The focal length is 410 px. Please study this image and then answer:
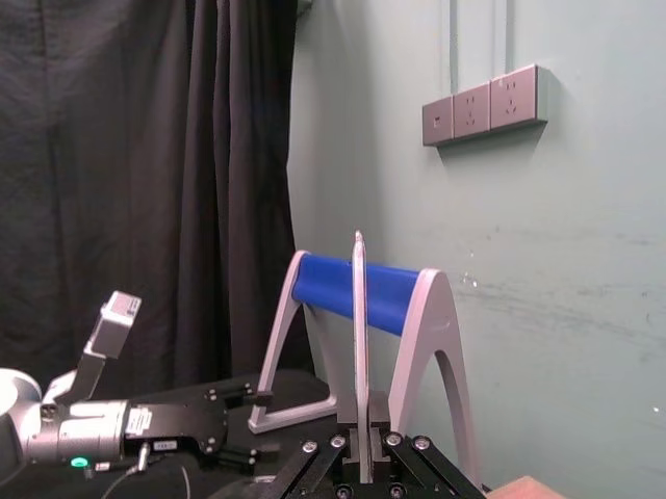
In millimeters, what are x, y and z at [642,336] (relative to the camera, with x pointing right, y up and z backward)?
(428, -113, -569)

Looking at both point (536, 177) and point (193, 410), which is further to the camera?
point (536, 177)

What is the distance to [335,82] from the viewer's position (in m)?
1.212

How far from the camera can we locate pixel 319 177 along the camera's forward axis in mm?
1319

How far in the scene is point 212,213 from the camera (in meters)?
1.104

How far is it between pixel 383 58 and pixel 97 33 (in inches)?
31.38

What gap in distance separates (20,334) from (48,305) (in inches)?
4.20

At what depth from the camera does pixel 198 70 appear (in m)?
1.082

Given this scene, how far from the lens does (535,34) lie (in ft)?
2.222

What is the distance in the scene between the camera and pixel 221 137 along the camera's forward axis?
3.425 ft

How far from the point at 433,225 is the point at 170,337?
0.787 m

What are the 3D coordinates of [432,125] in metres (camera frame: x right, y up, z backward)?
(0.196, 0.270, -0.843)

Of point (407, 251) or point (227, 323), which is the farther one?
point (227, 323)

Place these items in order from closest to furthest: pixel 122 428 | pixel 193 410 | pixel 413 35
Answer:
pixel 122 428 → pixel 193 410 → pixel 413 35

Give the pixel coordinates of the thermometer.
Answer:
(360, 334)

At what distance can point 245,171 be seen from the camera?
3.300 feet

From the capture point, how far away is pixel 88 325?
3.807ft

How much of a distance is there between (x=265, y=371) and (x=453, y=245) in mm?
470
